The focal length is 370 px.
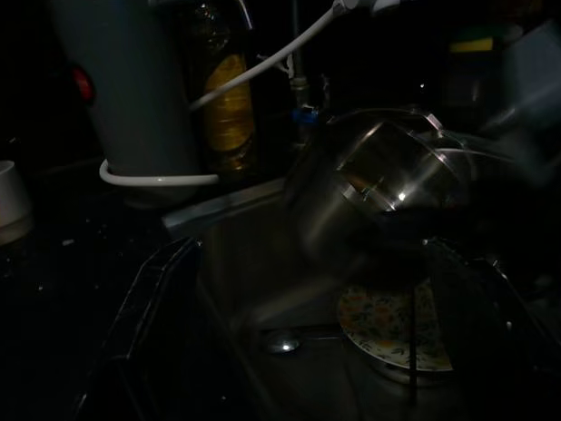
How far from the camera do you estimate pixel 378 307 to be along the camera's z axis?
18.71 inches

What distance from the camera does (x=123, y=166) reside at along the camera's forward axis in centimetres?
43.0

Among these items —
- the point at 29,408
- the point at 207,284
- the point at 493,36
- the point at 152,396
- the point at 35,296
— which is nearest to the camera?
the point at 152,396

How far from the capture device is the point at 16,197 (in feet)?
1.364

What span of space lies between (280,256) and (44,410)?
0.361 meters

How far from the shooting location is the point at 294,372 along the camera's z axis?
44.9 cm

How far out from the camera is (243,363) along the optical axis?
248 millimetres

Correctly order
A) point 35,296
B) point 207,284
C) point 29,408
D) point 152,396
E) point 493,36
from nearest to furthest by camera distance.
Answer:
point 152,396, point 29,408, point 35,296, point 207,284, point 493,36

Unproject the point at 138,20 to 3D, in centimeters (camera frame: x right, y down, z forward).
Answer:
(-14.4, -19.3, 37.5)

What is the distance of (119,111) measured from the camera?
1.315ft

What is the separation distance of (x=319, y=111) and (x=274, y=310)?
30.0 cm

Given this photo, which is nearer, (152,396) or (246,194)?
(152,396)

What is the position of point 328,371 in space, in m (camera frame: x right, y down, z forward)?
(0.057, 0.192, 0.440)

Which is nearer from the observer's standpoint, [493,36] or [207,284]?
[207,284]

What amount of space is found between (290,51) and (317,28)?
43 mm

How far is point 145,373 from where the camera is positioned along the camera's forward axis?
68 mm

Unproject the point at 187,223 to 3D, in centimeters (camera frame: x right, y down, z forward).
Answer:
(-11.8, 1.6, 47.0)

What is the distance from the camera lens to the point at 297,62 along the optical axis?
1.733 feet

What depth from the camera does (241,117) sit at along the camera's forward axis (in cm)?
52.7

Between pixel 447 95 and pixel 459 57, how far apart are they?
0.229 ft

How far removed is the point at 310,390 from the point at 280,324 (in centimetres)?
12.8

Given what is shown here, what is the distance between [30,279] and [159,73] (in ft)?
0.800

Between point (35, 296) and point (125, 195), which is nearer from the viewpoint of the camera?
point (35, 296)
